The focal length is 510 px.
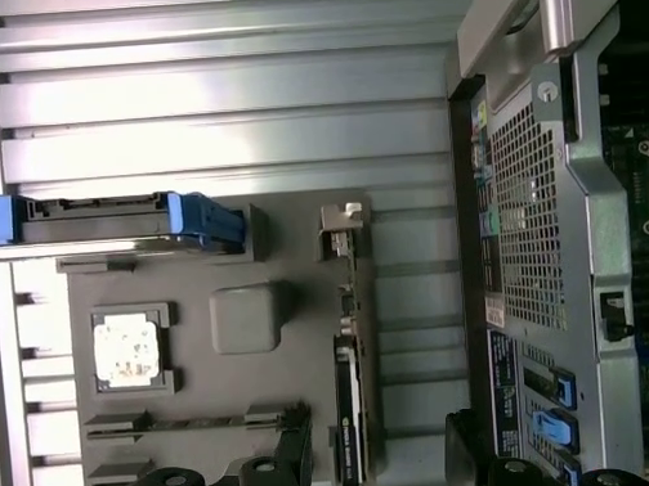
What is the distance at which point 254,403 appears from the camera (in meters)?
0.361

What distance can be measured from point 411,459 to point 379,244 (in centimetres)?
16.0

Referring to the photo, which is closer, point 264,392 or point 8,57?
point 264,392

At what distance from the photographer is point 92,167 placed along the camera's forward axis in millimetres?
378

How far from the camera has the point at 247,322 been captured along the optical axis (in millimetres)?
223

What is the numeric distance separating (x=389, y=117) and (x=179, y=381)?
24.2 centimetres

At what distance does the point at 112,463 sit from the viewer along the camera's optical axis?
360 millimetres

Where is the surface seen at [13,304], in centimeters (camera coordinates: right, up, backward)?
(-22.6, -4.5, -37.6)

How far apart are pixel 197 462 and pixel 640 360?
12.69 inches

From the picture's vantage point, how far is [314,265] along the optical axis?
1.194ft

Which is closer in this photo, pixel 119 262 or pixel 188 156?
pixel 119 262

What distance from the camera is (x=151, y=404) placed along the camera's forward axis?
1.185 feet

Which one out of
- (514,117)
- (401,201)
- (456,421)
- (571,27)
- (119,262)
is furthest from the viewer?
(401,201)

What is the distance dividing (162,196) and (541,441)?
0.268 metres

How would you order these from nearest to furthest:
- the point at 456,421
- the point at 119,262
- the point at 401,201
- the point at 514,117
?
the point at 456,421
the point at 514,117
the point at 119,262
the point at 401,201

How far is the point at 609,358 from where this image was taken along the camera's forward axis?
19.3 cm

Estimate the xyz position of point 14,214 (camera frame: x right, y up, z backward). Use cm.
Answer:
(-12.8, 1.2, -21.6)

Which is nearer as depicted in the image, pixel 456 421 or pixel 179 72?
pixel 456 421

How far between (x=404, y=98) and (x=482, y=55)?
92mm

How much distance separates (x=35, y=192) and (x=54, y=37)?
4.44 inches

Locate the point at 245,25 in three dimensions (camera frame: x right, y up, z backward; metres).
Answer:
(-0.056, 0.156, -0.376)

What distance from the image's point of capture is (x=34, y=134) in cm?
38.4

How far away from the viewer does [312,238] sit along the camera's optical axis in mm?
365
